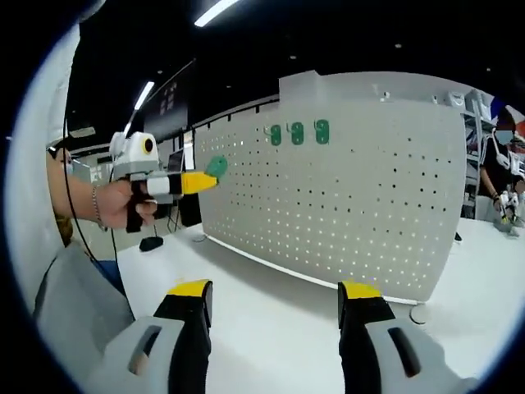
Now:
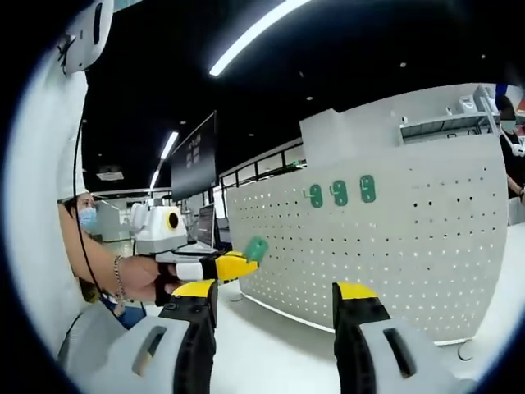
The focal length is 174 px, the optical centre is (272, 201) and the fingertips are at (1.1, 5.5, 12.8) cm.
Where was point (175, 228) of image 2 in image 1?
[149, 152]
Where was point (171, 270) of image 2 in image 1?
[142, 188]
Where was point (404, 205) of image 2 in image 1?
[358, 152]
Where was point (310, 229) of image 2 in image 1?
[268, 166]
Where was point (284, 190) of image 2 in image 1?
[247, 129]
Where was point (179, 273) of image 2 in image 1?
[149, 189]
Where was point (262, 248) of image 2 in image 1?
[222, 166]
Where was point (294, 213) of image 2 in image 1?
[255, 150]
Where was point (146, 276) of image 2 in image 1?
[120, 198]
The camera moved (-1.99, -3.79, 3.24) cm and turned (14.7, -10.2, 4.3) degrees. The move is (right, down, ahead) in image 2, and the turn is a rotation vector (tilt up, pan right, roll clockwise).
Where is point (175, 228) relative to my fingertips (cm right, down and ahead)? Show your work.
Same point in image 1: (149, 152)
Lens distortion: too large to triangulate
Estimated depth ≈ 22.2 cm
Right of the camera ≈ -14.0 cm
Down from the camera ≈ 3.9 cm
Offset = (right, down, depth) − fingertips = (-14.0, 3.9, 22.2) − (1.1, 5.5, 12.8) = (-15.1, -1.6, 9.4) cm
Would the fingertips close on that exact spot? no
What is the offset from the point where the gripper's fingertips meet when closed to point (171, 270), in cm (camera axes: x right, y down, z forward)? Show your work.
Same point in image 1: (142, 188)
Lens distortion: too large to triangulate
Estimated depth ≈ 18.0 cm
Right of the camera ≈ -12.7 cm
Down from the camera ≈ 8.7 cm
Offset = (right, down, depth) − fingertips = (-12.7, 8.7, 18.0) − (1.1, 5.5, 12.8) = (-13.8, 3.2, 5.2) cm
Would the fingertips close on that exact spot? no
